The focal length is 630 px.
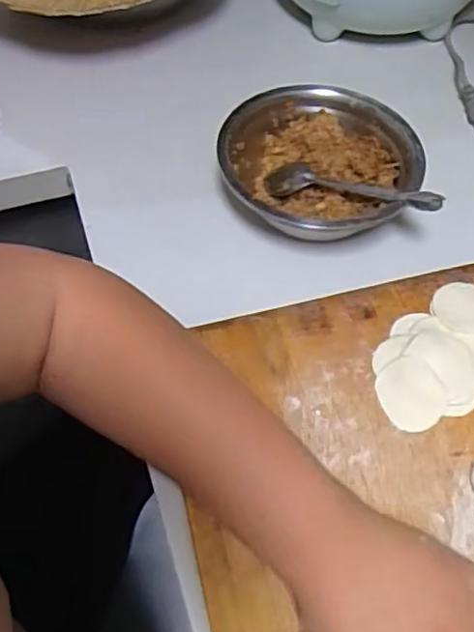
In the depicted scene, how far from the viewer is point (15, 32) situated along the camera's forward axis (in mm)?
710

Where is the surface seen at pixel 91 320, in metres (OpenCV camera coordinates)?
(-0.080, 0.000, 0.356)

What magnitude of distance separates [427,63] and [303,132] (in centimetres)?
24.9

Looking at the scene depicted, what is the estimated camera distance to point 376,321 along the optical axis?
479mm

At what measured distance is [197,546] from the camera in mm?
398

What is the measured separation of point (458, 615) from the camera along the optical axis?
33.5cm

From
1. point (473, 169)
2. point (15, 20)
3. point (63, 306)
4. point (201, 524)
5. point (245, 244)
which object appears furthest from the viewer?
point (15, 20)

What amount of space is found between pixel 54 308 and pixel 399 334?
0.249 metres

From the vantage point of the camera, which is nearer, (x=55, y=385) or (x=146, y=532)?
(x=55, y=385)

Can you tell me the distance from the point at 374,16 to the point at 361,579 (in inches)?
22.03

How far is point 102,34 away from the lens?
727 millimetres

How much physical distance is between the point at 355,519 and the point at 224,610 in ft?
0.308

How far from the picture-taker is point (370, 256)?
1.781ft

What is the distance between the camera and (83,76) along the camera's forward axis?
0.684 m

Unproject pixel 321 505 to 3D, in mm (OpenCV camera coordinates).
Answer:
(45, 96, 347)

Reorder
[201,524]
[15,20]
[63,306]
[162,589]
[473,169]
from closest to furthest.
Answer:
[63,306] < [201,524] < [473,169] < [15,20] < [162,589]

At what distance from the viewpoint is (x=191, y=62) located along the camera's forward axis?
27.75 inches

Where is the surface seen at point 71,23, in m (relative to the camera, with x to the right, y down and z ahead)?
(-0.200, -0.352, 0.723)

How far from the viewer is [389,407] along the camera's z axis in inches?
17.28

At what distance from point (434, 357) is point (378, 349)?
41 mm

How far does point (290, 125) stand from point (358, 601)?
40.1cm

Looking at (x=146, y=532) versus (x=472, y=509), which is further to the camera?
(x=146, y=532)

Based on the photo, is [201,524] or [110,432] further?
[201,524]
